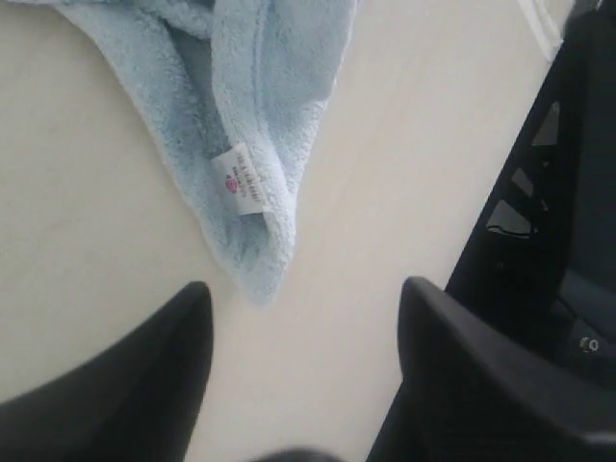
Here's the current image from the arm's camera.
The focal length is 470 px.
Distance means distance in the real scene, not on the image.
1. how far away is pixel <466, 331> from pixel <79, 305>
16.2 cm
2. how far away is pixel <466, 331> from the camera in this shot
8.9 cm
3. From the camera, how far is pixel <492, 193>?
28.5 cm
4. What distance separates pixel <337, 256> from the camera?
24.2 cm
5. What depth would a depth sensor at the camera report for pixel <79, 305>?
19.4 cm
